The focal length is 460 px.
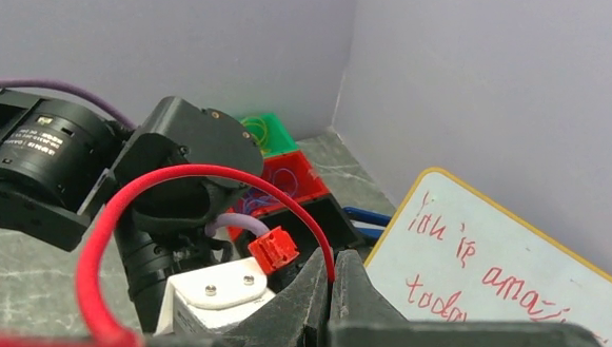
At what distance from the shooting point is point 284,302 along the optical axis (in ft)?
0.31

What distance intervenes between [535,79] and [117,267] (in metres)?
0.68

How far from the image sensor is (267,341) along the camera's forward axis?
73mm

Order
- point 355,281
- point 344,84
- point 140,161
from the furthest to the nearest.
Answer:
point 344,84, point 140,161, point 355,281

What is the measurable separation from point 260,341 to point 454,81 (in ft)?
2.29

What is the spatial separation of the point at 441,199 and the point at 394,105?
29.0 centimetres

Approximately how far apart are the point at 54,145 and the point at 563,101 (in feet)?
1.78

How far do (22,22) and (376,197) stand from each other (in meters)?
0.63

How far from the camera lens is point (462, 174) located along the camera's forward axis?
2.385 feet

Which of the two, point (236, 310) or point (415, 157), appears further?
point (415, 157)

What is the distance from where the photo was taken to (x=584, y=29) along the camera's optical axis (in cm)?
50.5

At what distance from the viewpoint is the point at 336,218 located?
78.5 cm

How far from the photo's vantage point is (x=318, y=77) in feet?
3.19

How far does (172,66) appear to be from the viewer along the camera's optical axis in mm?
810

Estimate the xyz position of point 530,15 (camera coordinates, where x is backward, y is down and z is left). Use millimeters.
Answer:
(-564, -202, -286)

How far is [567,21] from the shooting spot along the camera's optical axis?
0.52 meters

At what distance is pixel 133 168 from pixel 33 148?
0.06 m

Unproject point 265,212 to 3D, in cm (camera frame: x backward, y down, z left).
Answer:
(-75.8, 6.4, 6.4)

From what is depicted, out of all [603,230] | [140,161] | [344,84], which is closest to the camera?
[140,161]

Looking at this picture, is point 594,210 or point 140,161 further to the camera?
point 594,210

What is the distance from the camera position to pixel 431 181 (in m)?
0.63

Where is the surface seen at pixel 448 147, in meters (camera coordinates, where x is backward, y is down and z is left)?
(-0.746, -0.044, -0.238)

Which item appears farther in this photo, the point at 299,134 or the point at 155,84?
the point at 299,134
